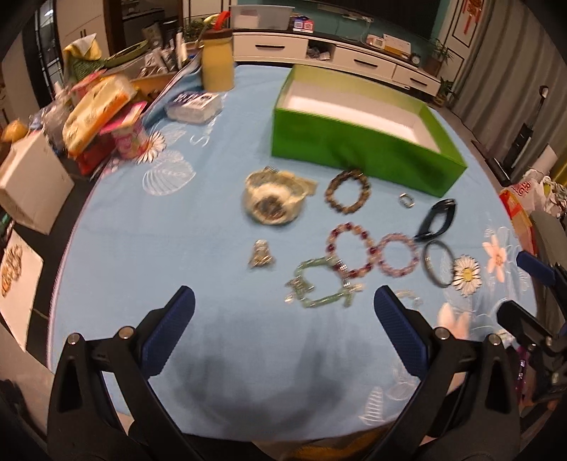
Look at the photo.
**Give the depth of the small charm seen at 260,254 relative to the camera.**
roughly 201 mm

**Tell me the distance between the camera and the cream watch seen at 273,200.**
roughly 199 mm

**Give me the depth of the spot at pixel 271,44.**
roughly 1310 mm

**Tell me the distance between the camera and the spot at pixel 346,160.**
roughly 265 mm

**From the camera, how far is the spot at pixel 212,222?**
roughly 218 mm

**Work out how far the spot at pixel 351,258 is from the camera's viewpoint.**
roughly 212 mm

**depth from camera for the spot at pixel 220,389**
roughly 136 mm

